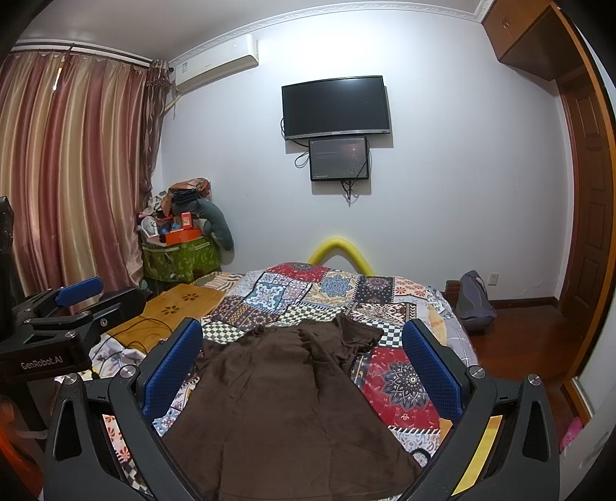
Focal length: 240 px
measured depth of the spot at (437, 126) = 124.7 cm
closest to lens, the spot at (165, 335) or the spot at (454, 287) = the spot at (165, 335)
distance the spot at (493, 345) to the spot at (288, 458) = 157.1 cm
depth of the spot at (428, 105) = 121.6 cm
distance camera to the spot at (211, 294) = 101.9 cm
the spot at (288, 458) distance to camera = 22.9 cm
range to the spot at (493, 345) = 109.0 cm
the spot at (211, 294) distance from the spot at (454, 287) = 111.4 cm
